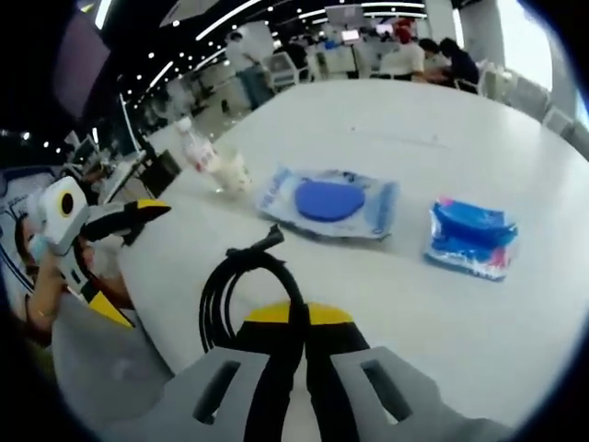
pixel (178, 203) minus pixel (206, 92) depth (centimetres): -351.0
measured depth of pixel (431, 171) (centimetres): 27.2
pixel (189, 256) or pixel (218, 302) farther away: pixel (189, 256)
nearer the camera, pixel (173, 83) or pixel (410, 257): pixel (410, 257)
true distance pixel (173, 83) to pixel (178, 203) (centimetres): 539.3
